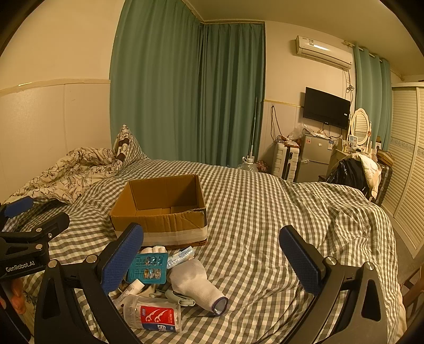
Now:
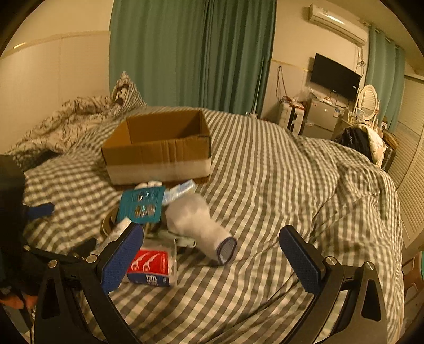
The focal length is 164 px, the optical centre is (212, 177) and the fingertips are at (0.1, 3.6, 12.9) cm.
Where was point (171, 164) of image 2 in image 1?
[172, 232]
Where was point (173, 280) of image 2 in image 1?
[179, 328]
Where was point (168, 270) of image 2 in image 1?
[174, 321]
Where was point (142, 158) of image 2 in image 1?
[147, 228]
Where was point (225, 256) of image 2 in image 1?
[220, 309]
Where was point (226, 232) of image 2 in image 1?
[220, 292]
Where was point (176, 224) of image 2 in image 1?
[179, 287]
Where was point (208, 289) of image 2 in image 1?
[207, 334]
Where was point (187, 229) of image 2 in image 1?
[188, 290]
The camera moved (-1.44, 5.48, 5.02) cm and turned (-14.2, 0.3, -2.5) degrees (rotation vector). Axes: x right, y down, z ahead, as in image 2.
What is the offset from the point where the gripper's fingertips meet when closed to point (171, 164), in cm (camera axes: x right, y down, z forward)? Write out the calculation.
Match in image 1: (172, 232)
Lens distortion: too large to triangulate
Estimated depth: about 29.9 cm
Right of the camera: about -7.6 cm
Down from the camera: about -2.5 cm
Offset = (right, down, depth) - fingertips = (-7.6, -2.5, 29.9) - (0.1, 3.6, 12.9) = (-7.7, -6.1, 17.0) cm
Would the fingertips close on that exact spot? no
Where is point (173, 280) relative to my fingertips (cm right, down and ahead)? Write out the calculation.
Match in image 1: (179, 328)
Lens distortion: too large to triangulate
Estimated depth: about 15.8 cm
Right of the camera: about -4.4 cm
Down from the camera: about 11.9 cm
Offset = (right, down, depth) - fingertips = (-4.4, 11.9, 15.8) - (0.1, 3.6, 12.9) = (-4.5, 8.3, 2.9) cm
Would the fingertips close on that exact spot? no
